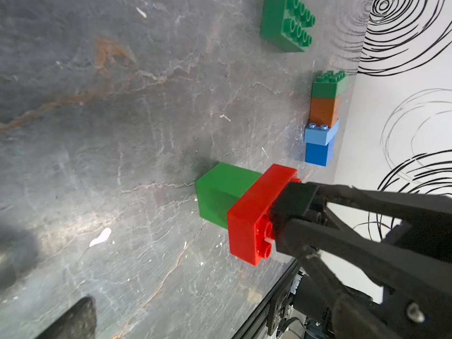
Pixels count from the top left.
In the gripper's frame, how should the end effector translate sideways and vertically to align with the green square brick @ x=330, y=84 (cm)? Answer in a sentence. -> To line the gripper up with the green square brick @ x=330, y=84 in its own frame, it should move 15.8 centimetres to the right and 3.4 centimetres up.
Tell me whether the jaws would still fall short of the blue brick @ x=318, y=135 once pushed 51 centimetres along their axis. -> No
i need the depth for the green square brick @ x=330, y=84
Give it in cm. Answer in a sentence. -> The green square brick @ x=330, y=84 appears at a camera distance of 32.7 centimetres.
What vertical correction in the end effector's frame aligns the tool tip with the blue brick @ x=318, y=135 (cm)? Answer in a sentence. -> The up/down move of the end effector in its own frame that lines it up with the blue brick @ x=318, y=135 is 3.0 centimetres down.
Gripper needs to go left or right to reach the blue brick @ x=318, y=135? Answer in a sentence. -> Relative to the end effector, the blue brick @ x=318, y=135 falls on the right.
